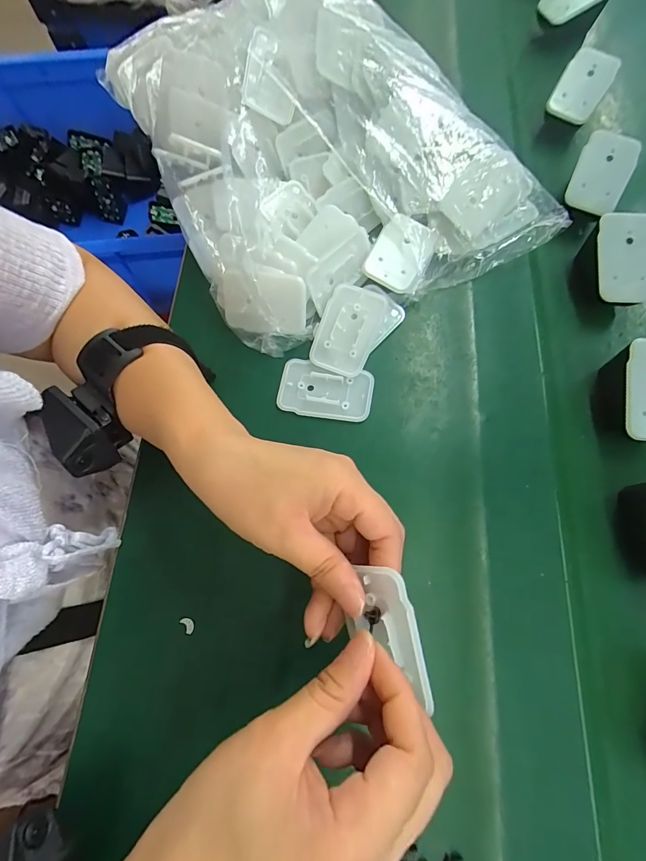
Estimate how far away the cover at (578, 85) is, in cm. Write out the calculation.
Opposite edges: (601, 51), (563, 121)
True size ≈ 7.3 cm
Apparent size = sqrt((601 - 563)^2 + (121 - 51)^2) = 80 px
Focal length ≈ 380 px
Distance from the camera = focal length * true size / apparent size = 380 * 7.3 / 80 = 34.7 cm
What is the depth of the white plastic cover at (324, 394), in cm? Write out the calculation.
Opposite edges: (279, 384), (371, 401)
True size ≈ 7.0 cm
Apparent size = sqrt((371 - 279)^2 + (401 - 384)^2) = 94 px
Distance from the camera = focal length * true size / apparent size = 380 * 7.0 / 94 = 28.3 cm
